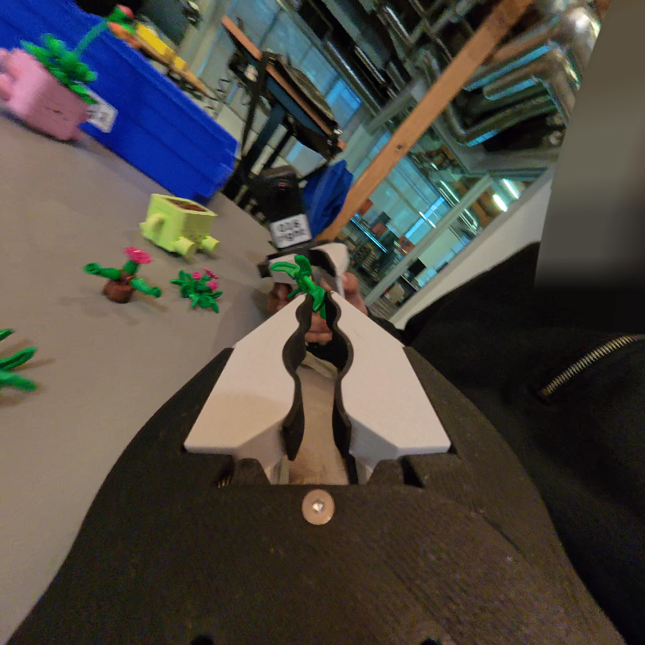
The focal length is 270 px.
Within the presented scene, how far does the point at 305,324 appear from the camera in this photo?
0.118 metres

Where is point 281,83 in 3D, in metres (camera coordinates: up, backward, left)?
(1.166, -1.320, 0.201)

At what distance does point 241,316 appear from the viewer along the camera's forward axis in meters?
0.273

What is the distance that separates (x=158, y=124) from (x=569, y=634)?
1.559 feet

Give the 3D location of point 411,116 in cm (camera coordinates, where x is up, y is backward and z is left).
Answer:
(184.2, -241.8, -79.7)

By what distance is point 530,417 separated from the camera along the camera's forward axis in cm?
21.6

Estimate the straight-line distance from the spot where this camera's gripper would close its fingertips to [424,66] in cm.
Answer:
437.2

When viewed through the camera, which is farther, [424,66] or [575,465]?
[424,66]

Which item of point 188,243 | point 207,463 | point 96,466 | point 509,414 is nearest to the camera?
point 207,463

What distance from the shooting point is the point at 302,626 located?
0.038 meters

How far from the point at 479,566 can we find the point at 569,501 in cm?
19.2

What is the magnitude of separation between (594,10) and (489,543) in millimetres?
2936

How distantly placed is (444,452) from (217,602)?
5.1cm

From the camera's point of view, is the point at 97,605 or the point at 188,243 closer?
the point at 97,605

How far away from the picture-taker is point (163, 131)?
338 mm

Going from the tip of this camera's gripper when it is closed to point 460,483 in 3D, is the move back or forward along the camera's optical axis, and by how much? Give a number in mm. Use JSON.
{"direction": "back", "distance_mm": 95}

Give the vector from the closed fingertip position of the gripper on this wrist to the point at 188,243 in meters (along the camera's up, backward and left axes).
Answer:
(0.060, -0.104, 0.127)

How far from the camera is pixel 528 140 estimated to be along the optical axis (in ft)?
9.935

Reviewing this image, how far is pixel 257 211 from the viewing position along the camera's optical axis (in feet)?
7.387

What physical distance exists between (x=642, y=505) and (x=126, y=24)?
537 millimetres

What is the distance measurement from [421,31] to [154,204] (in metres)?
4.528

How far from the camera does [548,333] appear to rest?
0.249 metres

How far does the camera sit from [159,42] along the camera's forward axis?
2948mm

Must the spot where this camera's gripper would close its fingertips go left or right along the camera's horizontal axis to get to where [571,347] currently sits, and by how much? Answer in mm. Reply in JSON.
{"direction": "right", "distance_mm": 209}

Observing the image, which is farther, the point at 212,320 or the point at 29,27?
the point at 29,27

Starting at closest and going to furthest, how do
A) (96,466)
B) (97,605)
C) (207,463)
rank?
(97,605) → (207,463) → (96,466)

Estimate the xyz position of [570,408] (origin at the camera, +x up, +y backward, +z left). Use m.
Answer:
(-0.064, -0.201, -0.184)
